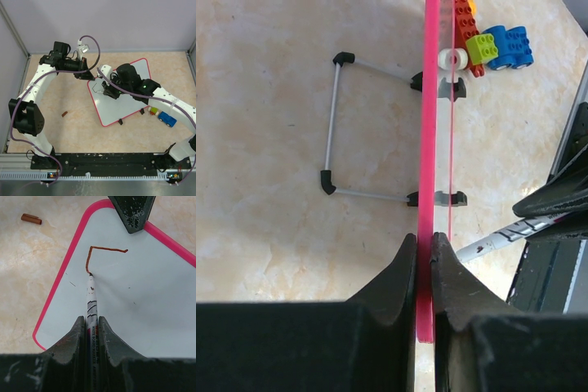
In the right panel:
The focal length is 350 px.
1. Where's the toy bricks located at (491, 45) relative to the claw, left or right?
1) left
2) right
2
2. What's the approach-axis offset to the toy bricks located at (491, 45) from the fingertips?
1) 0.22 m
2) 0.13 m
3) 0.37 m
3
